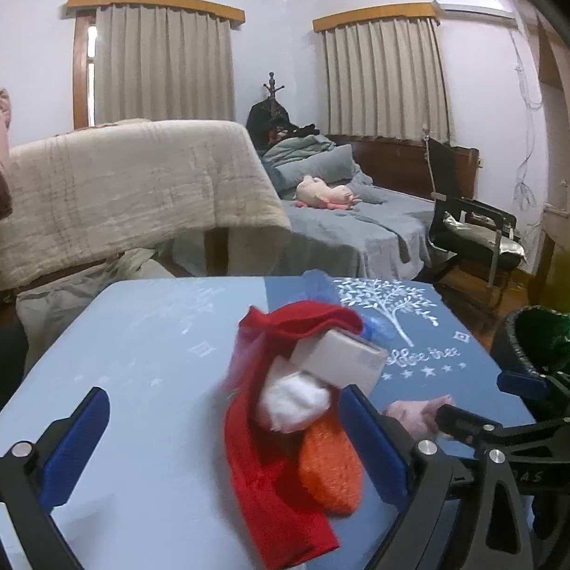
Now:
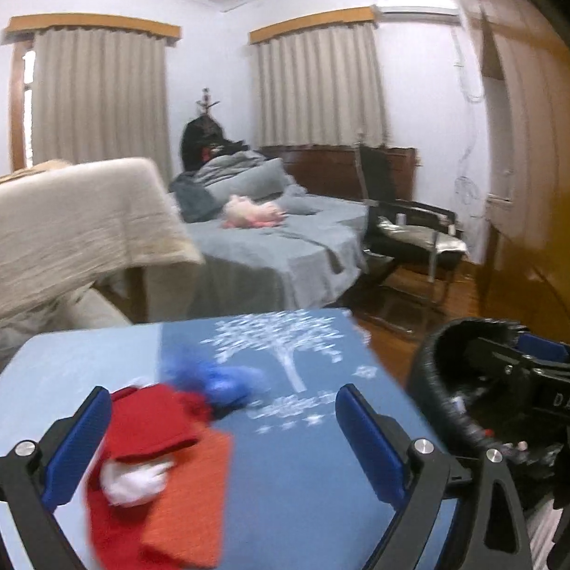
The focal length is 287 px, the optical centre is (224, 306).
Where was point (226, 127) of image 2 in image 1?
[291, 113]
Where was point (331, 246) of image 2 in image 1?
[401, 234]
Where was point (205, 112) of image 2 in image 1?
[271, 96]
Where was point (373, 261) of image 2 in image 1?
[436, 256]
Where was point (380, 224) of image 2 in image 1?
[446, 219]
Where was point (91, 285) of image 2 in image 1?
[152, 256]
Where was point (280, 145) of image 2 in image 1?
[345, 134]
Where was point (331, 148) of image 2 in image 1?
[395, 141]
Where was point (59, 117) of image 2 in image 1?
[124, 91]
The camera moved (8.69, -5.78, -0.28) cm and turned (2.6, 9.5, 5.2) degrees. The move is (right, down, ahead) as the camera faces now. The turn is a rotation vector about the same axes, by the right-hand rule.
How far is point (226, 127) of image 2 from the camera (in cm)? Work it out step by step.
Match in image 1: (291, 113)
Lens distortion: too large to triangulate
Estimated depth ≈ 299.7 cm
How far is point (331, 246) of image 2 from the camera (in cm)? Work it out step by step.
Match in image 1: (401, 234)
Lens distortion: too large to triangulate
Estimated depth ≈ 113.0 cm
